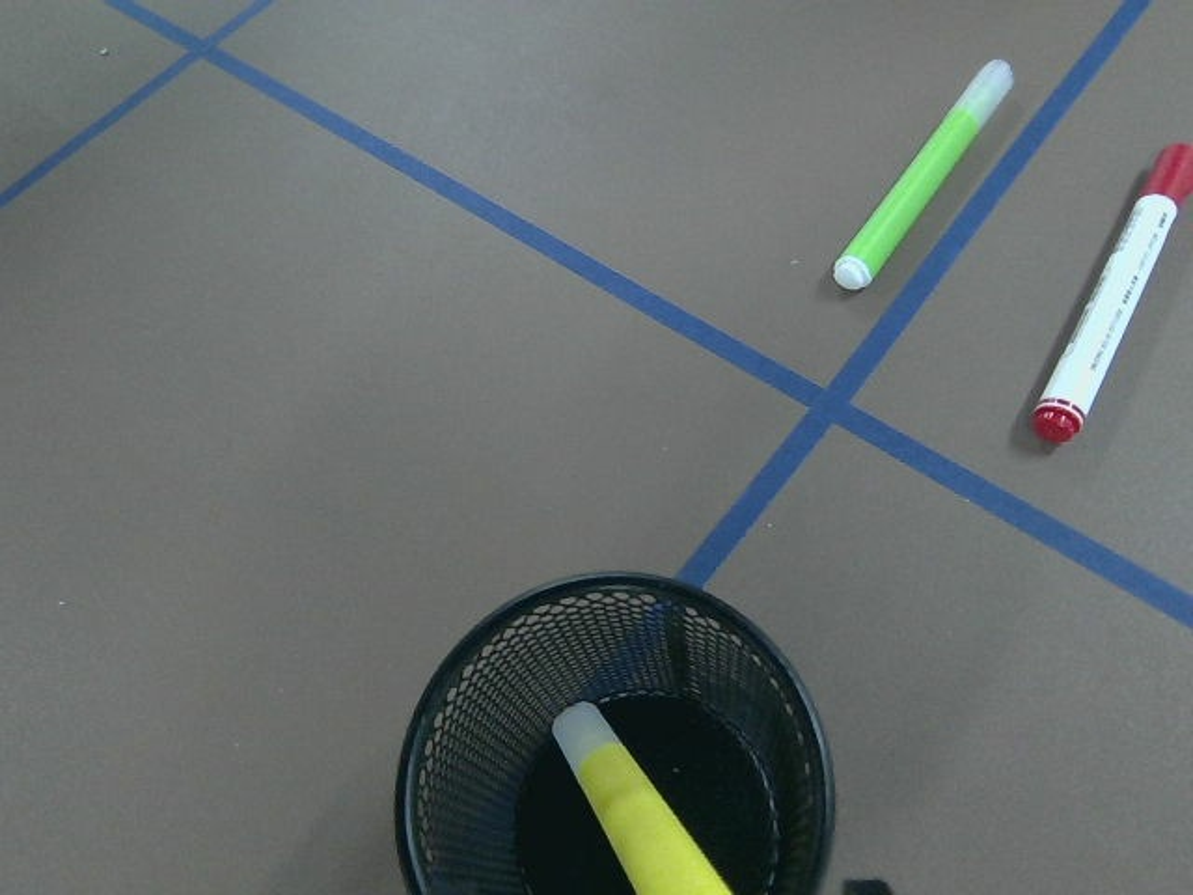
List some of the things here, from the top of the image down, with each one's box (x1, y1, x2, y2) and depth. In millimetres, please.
1. green marker: [833, 60, 1012, 291]; 337 mm
2. red and white marker: [1033, 144, 1193, 444]; 294 mm
3. black mesh cup: [395, 572, 833, 895]; 267 mm
4. yellow marker: [552, 703, 731, 895]; 187 mm

